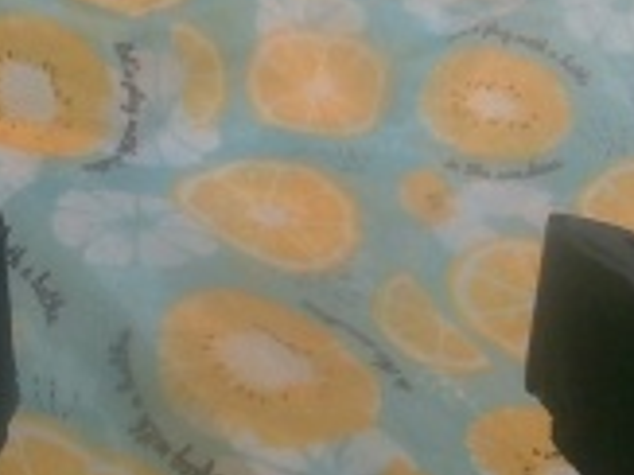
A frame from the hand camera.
- How far from pixel [141, 188] is pixel [616, 9]?
A) 403mm
B) 266mm
C) 175mm
- C) 175mm
- Report the depth value at pixel [324, 383].
A) 178mm
B) 97mm
- A) 178mm
- So how far away from us is pixel [484, 52] in this picture?
A) 704mm
B) 1099mm
C) 289mm
D) 451mm
- C) 289mm
- What is the depth value of pixel [141, 188]?
A) 225mm
B) 435mm
- A) 225mm
- How far away from the viewer does pixel [266, 453] sit?
A) 105mm
B) 243mm
C) 160mm
D) 69mm
- C) 160mm
